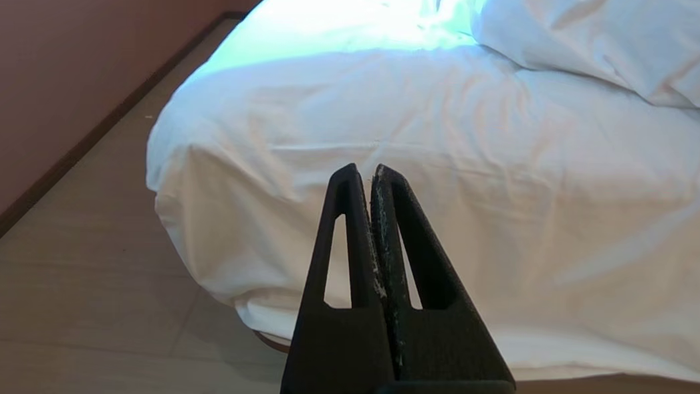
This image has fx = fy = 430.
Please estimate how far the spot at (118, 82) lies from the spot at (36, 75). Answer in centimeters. 38.1 cm or so.
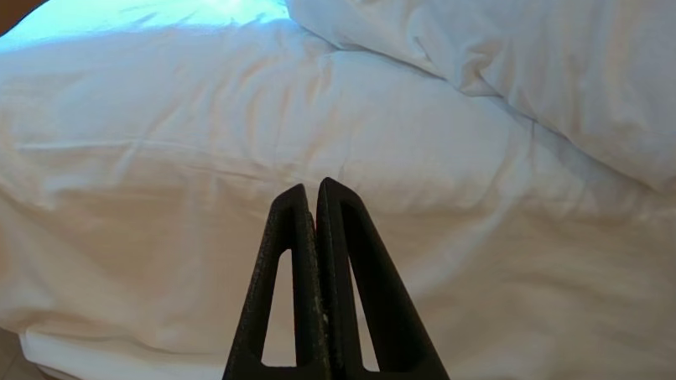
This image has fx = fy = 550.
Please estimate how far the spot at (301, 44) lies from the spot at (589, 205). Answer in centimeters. 27.6 cm or so.
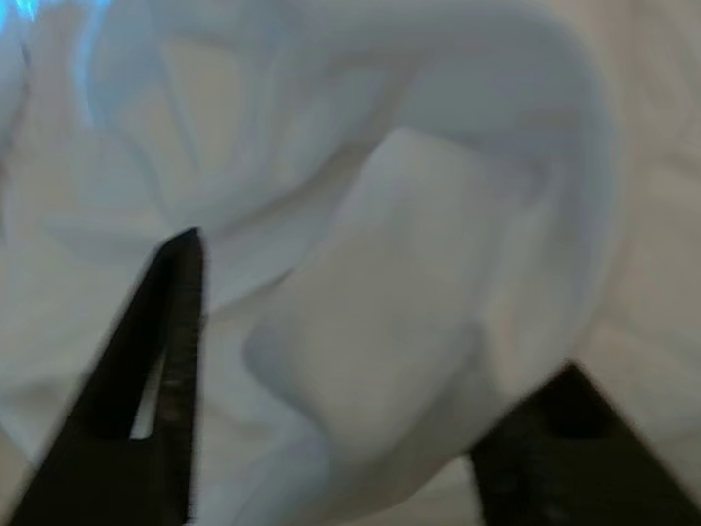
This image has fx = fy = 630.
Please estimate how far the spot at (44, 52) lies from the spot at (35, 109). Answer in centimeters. 5.8 cm or so.
